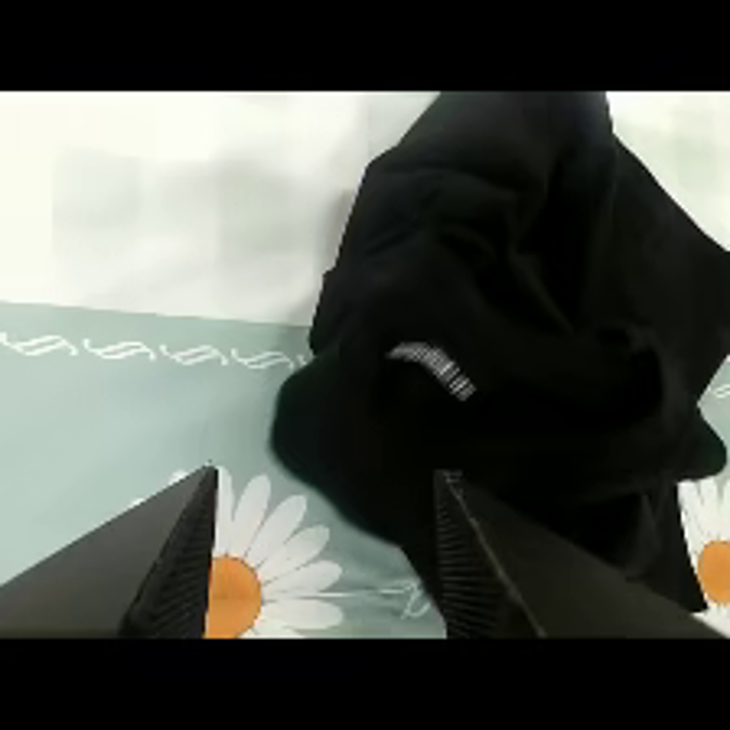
From the lens, pixel (708, 389) is about 20 in away.
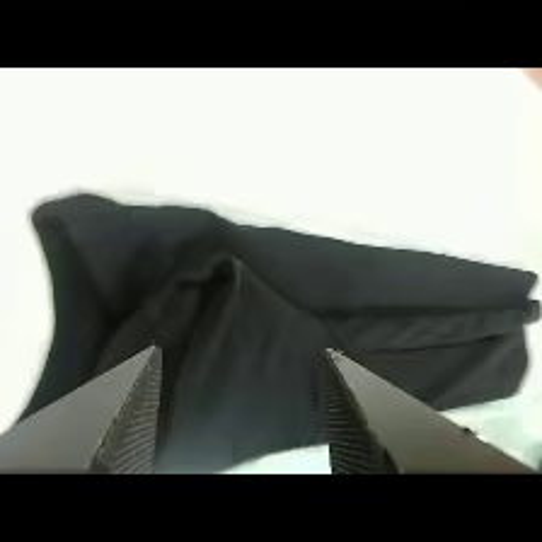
From the lens, pixel (18, 291) is about 11 in away.
